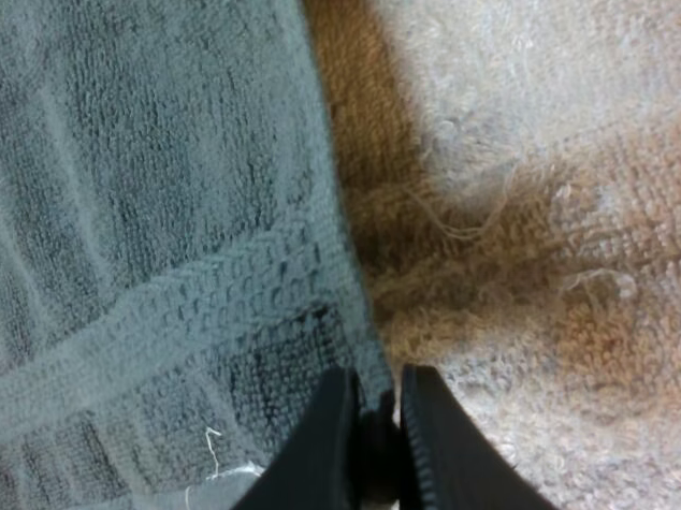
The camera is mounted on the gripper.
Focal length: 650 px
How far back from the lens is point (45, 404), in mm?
The camera is 205 millimetres from point (45, 404).

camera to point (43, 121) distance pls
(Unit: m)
The camera is 0.180 metres from point (43, 121).

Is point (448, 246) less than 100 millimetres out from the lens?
No

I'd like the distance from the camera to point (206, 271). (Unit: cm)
The camera is 16.2 centimetres from point (206, 271).

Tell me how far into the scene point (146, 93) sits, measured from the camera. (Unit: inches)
Looks like 6.4 inches.

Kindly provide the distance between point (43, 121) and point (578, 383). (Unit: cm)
That's roughly 15.7 centimetres.

